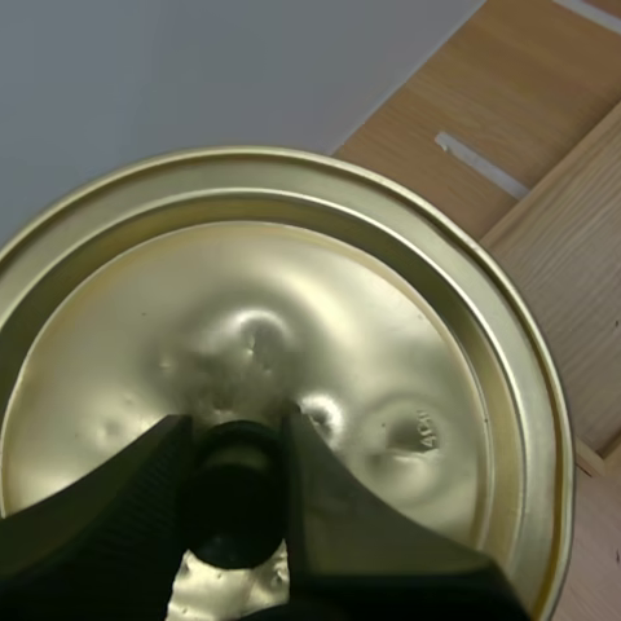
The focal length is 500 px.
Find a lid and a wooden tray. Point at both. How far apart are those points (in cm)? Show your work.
Lid: at (211, 283), depth ~ 13.8 cm
Wooden tray: at (597, 249), depth ~ 35.6 cm
Difference across the image ~ 24.3 cm
Depth difference = 35.6 - 13.8 = 21.8 cm
Straight-line distance = sqrt(difference across the image**2 + depth difference**2) = sqrt(24.3**2 + 21.8**2) = 32.6 cm
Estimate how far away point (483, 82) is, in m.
0.42
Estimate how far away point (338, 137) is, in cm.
43.0
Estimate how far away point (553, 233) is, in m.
0.37
